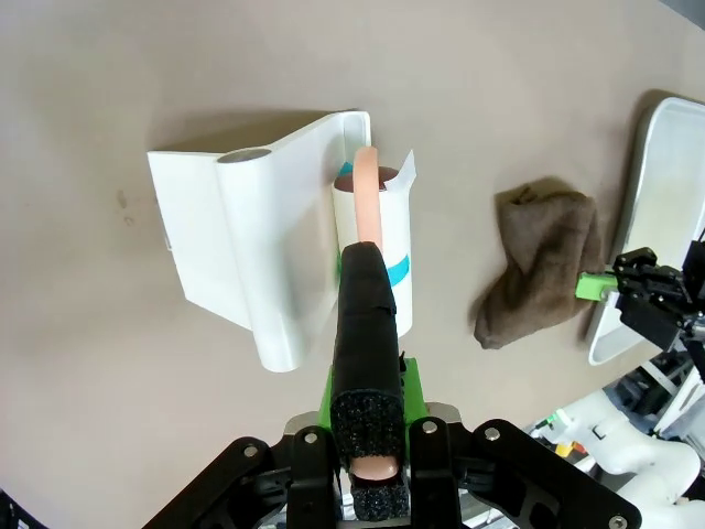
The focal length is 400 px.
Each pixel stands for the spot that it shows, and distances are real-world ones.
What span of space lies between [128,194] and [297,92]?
121mm

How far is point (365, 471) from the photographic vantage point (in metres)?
0.10

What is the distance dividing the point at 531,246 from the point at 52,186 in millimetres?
371

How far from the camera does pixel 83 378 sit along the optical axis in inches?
10.37

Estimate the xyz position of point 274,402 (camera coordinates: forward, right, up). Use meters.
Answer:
(0.347, -0.078, -0.107)

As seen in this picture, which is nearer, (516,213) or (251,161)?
(251,161)

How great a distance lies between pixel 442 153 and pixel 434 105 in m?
0.04

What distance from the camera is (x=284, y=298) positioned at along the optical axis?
18.0cm

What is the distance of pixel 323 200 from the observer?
0.20 metres

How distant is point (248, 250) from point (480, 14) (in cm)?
22.4

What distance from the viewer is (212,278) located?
21.9 cm

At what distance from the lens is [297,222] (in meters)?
0.18

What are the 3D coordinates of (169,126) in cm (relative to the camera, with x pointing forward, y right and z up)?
(20.1, -11.1, 9.2)

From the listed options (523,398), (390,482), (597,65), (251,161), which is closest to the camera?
(390,482)

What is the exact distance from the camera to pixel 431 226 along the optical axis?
303 mm

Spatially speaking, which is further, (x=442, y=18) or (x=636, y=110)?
(x=636, y=110)

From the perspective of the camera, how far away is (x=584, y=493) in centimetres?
7.4

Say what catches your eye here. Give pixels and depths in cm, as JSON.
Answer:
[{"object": "white lint roller", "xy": [396, 231], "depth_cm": 21.6}]
